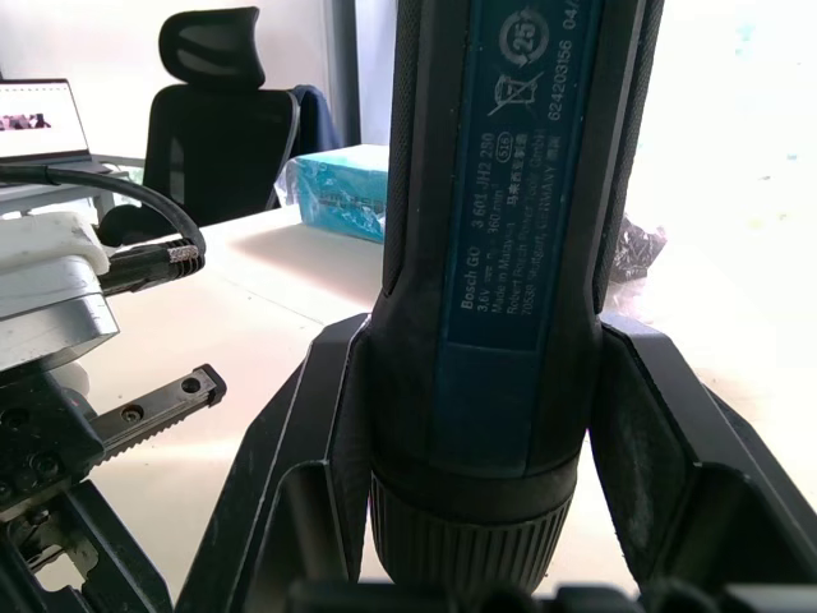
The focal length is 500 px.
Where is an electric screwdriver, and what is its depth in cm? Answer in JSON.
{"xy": [508, 169], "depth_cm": 6.4}
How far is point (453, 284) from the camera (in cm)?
6.9
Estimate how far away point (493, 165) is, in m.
0.064
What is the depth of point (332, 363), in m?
0.073
